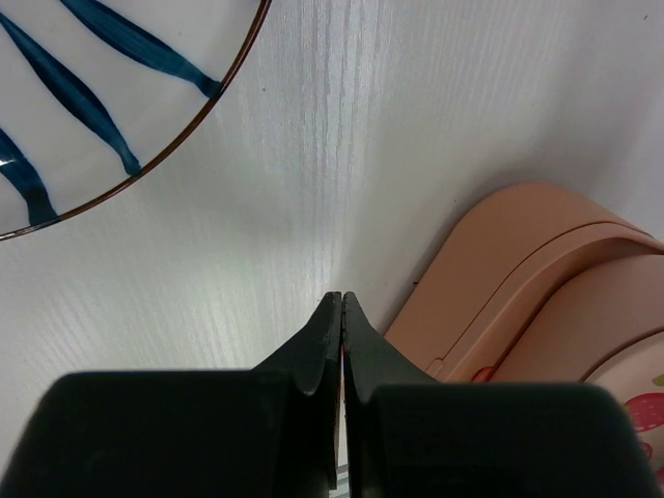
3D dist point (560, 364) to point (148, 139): 0.159 m.
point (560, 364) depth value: 0.149 m.
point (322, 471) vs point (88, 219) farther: Point (88, 219).
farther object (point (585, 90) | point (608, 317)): Point (585, 90).
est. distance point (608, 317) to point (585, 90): 0.098 m.
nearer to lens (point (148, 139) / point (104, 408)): Point (104, 408).
